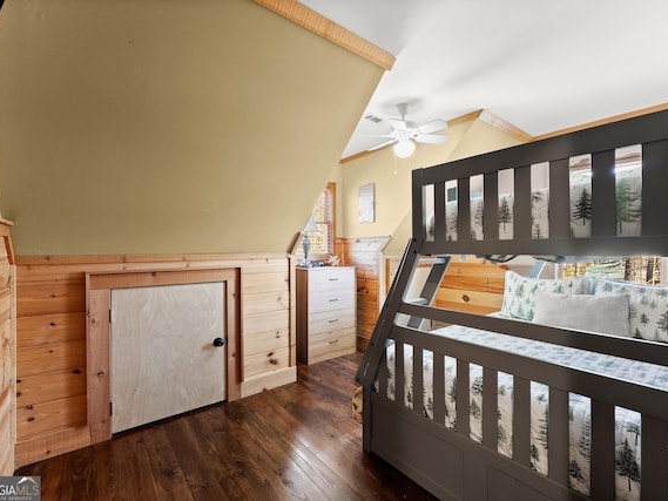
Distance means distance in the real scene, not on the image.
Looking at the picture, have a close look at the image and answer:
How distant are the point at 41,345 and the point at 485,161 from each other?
251 cm

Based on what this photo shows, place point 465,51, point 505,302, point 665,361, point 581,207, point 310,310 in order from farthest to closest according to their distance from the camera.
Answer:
point 310,310
point 505,302
point 465,51
point 581,207
point 665,361

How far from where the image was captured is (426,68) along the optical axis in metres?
2.12

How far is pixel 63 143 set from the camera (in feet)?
5.02

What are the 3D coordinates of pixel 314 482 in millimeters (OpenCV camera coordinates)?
(-97, 1148, 1612)

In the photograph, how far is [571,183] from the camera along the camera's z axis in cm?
113

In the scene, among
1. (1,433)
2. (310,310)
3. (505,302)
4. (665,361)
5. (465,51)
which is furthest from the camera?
(310,310)

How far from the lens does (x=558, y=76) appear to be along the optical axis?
2.23 metres

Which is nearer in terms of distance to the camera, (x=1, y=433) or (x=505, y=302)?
(x=1, y=433)

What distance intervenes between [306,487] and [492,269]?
2650 millimetres

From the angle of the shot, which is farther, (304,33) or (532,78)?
(532,78)

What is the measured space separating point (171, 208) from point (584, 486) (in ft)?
7.59

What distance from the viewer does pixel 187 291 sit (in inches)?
91.9

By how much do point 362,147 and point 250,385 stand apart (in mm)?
2753

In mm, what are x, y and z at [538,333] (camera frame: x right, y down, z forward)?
(735, 300, 1155)

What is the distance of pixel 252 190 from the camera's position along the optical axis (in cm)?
220

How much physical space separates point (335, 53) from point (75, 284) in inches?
78.3

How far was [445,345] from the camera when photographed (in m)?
1.45

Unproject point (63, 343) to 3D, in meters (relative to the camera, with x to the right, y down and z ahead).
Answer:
(-1.57, 0.54, 1.94)

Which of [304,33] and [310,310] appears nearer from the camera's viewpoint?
[304,33]

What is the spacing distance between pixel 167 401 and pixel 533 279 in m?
2.79

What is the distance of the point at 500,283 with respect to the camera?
326 centimetres

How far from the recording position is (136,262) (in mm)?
2141
